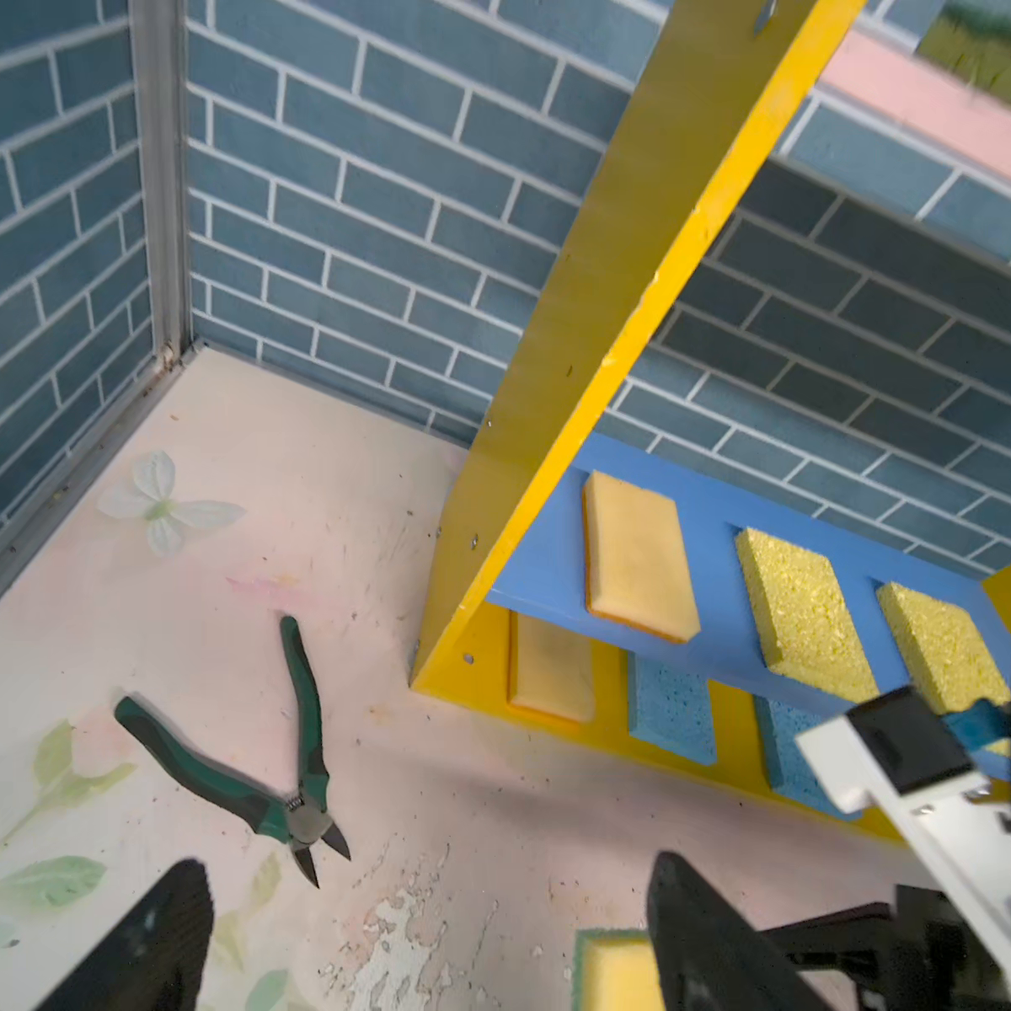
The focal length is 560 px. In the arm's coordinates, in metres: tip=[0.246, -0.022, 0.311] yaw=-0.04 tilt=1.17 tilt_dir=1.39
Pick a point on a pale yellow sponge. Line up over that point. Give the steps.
Pale yellow sponge: at (800, 608)
Spot straight below the gripper: (246, 998)
Gap right in the image ≈ 0.345 m
Gap up in the image ≈ 0.210 m
Image right, in the arm's axes = (cos(yaw), sin(yaw)) = (cos(-0.04), sin(-0.04)) = (0.999, -0.040)
Image up, in the arm's axes = (-sin(yaw), cos(yaw)) = (0.040, 0.999)
Move = gap right × image right + gap up × image up = 0.345 × (0.999, -0.040) + 0.210 × (0.040, 0.999) = (0.353, 0.196) m
Target = tip + move = (0.246, -0.022) + (0.353, 0.196) = (0.599, 0.174) m
Length of the move = √(0.353² + 0.196²) = 0.404 m
Lined up before the move (within 0.02 m)? 0.404 ≥ 0.02, so no
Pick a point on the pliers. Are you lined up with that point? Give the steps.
Pliers: at (295, 819)
Spot straight below the gripper: (246, 998)
Gap right in the image ≈ 0.014 m
Gap up in the image ≈ 0.088 m
Image right, in the arm's axes = (cos(yaw), sin(yaw)) = (cos(-0.04), sin(-0.04)) = (0.999, -0.040)
Image up, in the arm's axes = (-sin(yaw), cos(yaw)) = (0.040, 0.999)
Move = gap right × image right + gap up × image up = 0.014 × (0.999, -0.040) + 0.088 × (0.040, 0.999) = (0.018, 0.087) m
Target = tip + move = (0.246, -0.022) + (0.018, 0.087) = (0.264, 0.065) m
Length of the move = √(0.018² + 0.087²) = 0.089 m
Lined up (within 0.02 m)? 0.089 ≥ 0.02, so no
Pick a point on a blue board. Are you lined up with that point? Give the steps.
Blue board: at (542, 580)
Spot straight below the gripper: (246, 998)
Gap right in the image ≈ 0.141 m
Gap up in the image ≈ 0.202 m
Image right, in the arm's axes = (cos(yaw), sin(yaw)) = (cos(-0.04), sin(-0.04)) = (0.999, -0.040)
Image up, in the arm's axes = (-sin(yaw), cos(yaw)) = (0.040, 0.999)
Move = gap right × image right + gap up × image up = 0.141 × (0.999, -0.040) + 0.202 × (0.040, 0.999) = (0.149, 0.196) m
Target = tip + move = (0.246, -0.022) + (0.149, 0.196) = (0.395, 0.174) m
Length of the move = √(0.149² + 0.196²) = 0.246 m
Lined up (within 0.02 m)? 0.246 ≥ 0.02, so no
